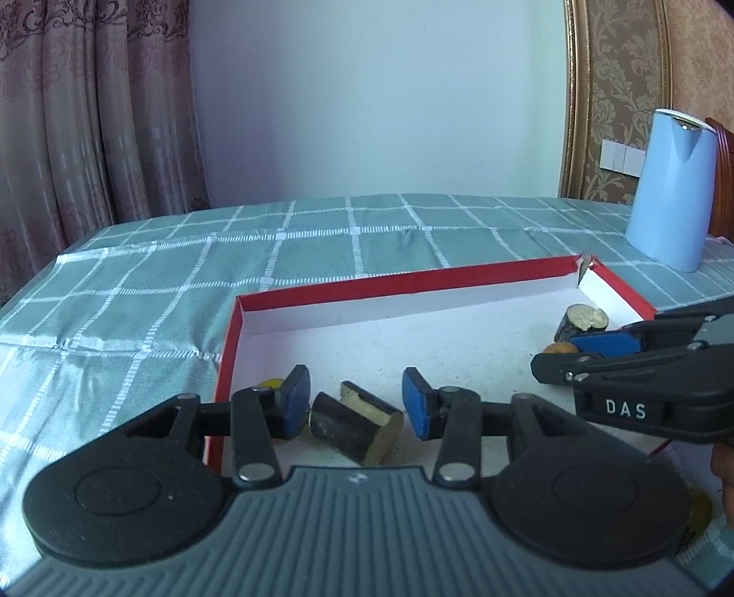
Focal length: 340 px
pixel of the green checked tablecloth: (321,239)
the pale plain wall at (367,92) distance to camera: 0.913 m
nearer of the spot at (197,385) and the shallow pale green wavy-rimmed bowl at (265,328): not found
